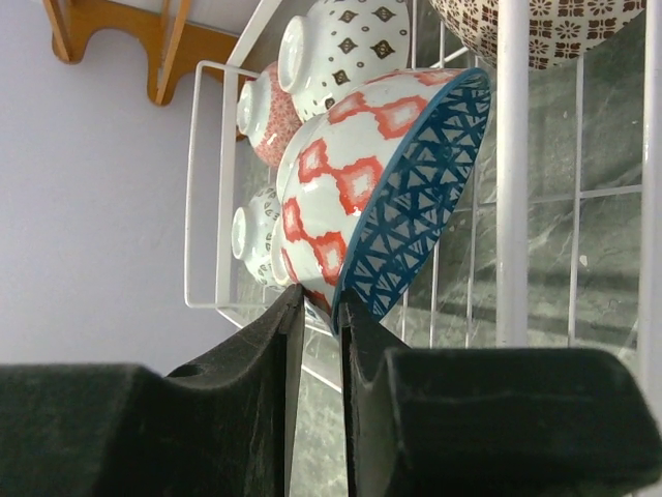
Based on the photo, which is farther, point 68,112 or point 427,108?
point 68,112

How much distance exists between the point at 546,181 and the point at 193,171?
67.8 centimetres

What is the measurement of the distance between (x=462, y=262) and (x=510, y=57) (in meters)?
0.210

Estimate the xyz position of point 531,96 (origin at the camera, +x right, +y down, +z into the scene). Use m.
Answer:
(0.107, -0.083, 0.225)

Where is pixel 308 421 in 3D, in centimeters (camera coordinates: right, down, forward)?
(-3.5, 20.5, 47.2)

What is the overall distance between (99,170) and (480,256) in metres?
0.679

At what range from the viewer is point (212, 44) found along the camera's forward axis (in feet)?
2.332

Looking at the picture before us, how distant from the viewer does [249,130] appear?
14.70 inches

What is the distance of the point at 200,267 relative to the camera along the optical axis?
78.0 cm

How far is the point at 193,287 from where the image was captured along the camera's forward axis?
778mm

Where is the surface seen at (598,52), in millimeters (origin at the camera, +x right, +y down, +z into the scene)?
(125, -93, 193)

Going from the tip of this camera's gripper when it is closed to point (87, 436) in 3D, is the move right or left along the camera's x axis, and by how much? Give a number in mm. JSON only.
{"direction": "left", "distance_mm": 16}

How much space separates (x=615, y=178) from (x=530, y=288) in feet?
0.227

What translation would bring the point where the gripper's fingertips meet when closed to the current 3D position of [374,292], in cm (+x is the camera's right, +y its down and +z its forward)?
(2.2, 0.8, 6.3)

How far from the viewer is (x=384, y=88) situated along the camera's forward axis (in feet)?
0.455

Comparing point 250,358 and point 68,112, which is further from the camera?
point 68,112

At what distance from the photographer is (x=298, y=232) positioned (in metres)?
0.143

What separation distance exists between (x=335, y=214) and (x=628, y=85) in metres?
0.155

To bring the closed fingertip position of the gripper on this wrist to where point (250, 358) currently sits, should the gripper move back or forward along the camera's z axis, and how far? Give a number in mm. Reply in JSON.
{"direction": "back", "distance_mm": 69}

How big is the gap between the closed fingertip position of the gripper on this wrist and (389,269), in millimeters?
75

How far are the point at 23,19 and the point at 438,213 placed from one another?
765 mm

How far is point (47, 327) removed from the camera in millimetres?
674

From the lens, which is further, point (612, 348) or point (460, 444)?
point (612, 348)

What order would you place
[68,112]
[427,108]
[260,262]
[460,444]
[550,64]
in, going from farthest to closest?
1. [68,112]
2. [260,262]
3. [550,64]
4. [427,108]
5. [460,444]

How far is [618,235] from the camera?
18.3 centimetres

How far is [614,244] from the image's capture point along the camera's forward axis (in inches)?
7.24

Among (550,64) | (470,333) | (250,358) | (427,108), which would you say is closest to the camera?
(250,358)
